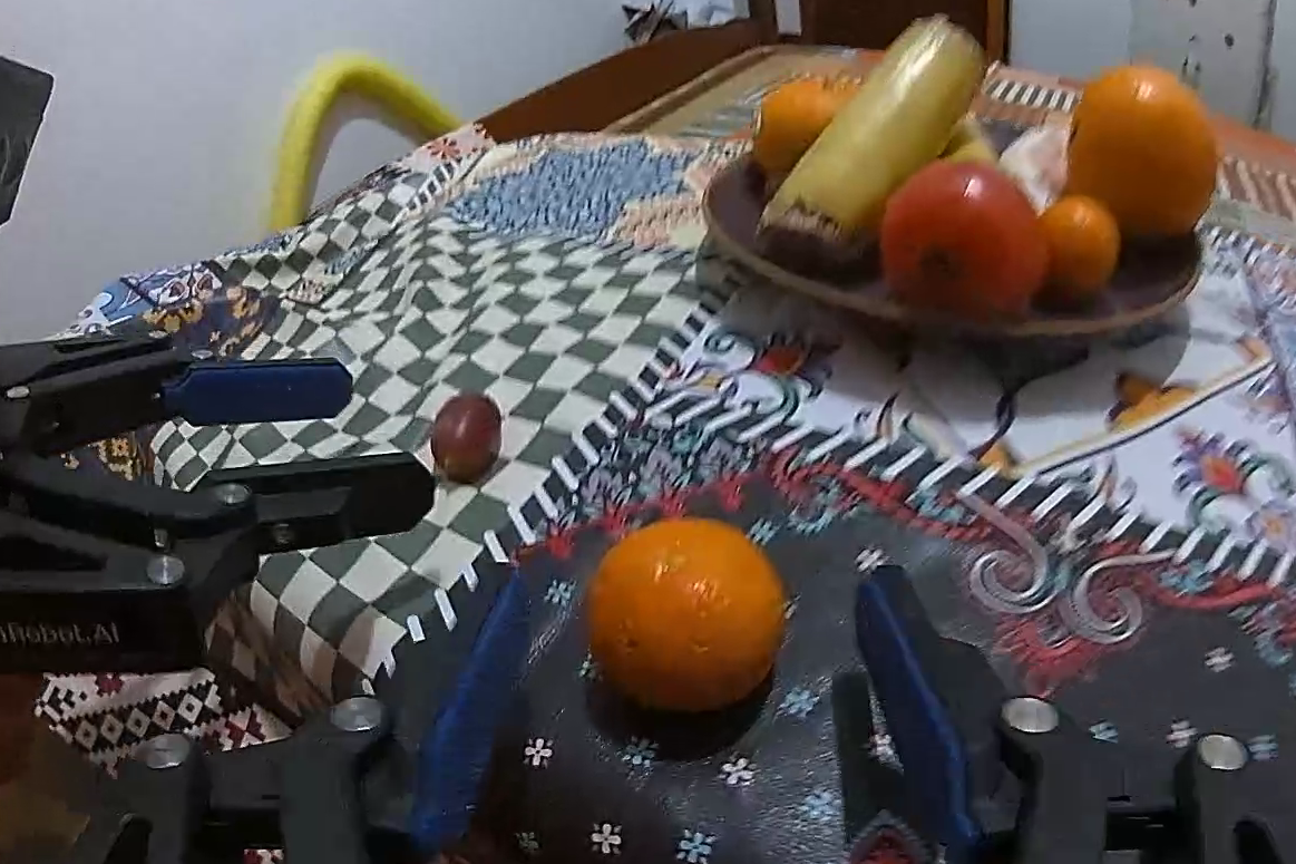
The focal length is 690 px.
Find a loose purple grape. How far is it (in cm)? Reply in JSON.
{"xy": [466, 435], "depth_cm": 18.4}
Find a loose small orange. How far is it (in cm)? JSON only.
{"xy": [687, 613], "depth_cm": 11.1}
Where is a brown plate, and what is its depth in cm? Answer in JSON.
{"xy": [1143, 310], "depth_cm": 16.6}
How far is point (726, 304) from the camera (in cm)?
23.9
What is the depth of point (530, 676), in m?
0.136
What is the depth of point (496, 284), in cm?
26.7
